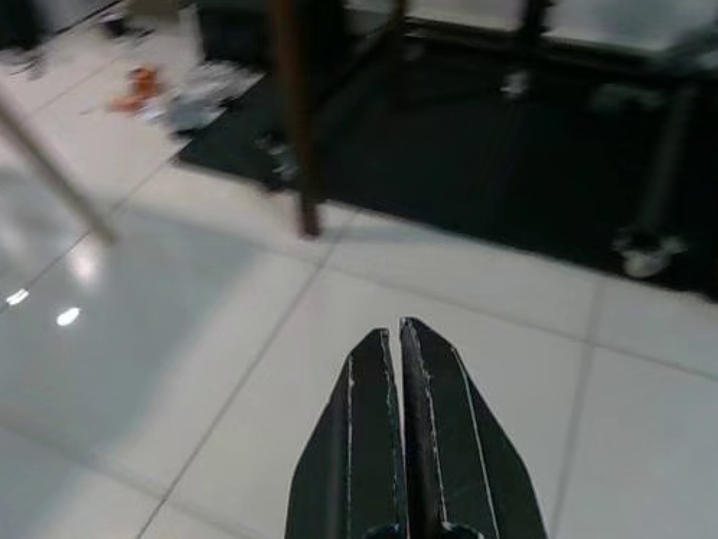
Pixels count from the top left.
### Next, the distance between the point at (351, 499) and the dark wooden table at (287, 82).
approx. 97 centimetres

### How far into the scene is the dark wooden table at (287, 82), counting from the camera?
approx. 97 centimetres

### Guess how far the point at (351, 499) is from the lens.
approx. 7 centimetres

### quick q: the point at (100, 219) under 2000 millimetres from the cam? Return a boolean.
true

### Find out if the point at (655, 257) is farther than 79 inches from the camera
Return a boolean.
false

